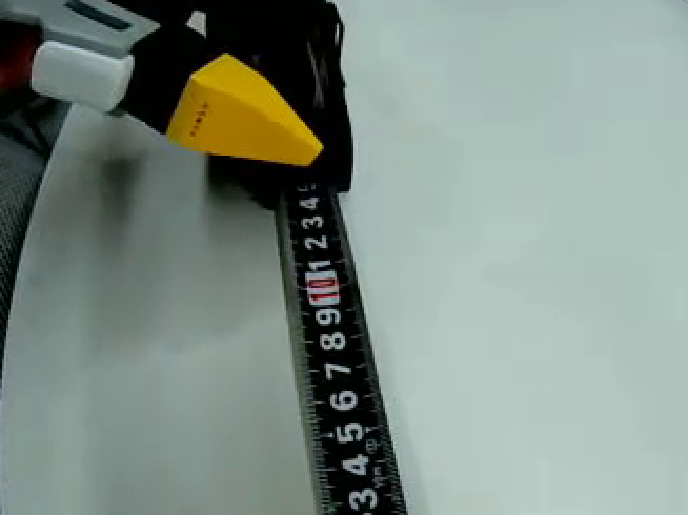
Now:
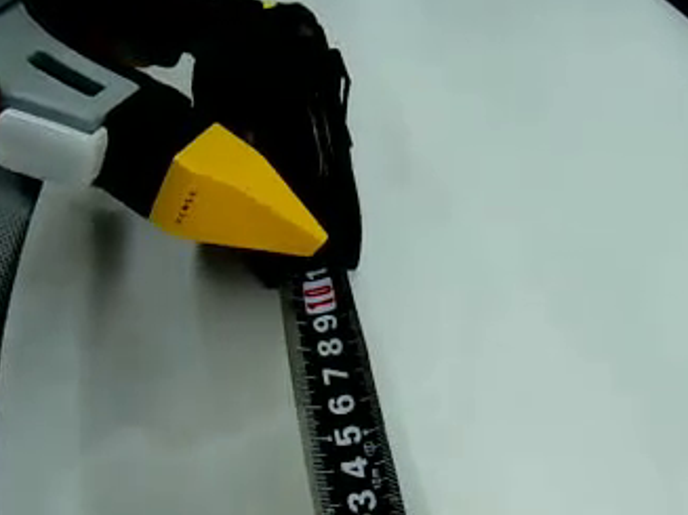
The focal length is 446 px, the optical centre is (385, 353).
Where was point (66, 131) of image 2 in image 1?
[98, 57]
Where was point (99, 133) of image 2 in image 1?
[127, 59]
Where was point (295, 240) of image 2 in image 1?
[293, 150]
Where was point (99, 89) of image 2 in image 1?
[127, 26]
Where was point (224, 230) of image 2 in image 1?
[231, 142]
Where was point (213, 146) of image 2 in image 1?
[223, 69]
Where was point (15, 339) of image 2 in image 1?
[28, 279]
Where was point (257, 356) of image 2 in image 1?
[257, 276]
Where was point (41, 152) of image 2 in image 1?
[75, 76]
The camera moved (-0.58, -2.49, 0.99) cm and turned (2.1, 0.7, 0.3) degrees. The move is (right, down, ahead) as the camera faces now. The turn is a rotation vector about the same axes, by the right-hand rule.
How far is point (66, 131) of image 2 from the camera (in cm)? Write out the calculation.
In image 1: (98, 57)
Lens distortion: too large to triangulate
Depth ≈ 8.2 cm
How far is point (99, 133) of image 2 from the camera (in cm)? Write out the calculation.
In image 1: (127, 59)
Lens distortion: too large to triangulate
Depth ≈ 8.7 cm
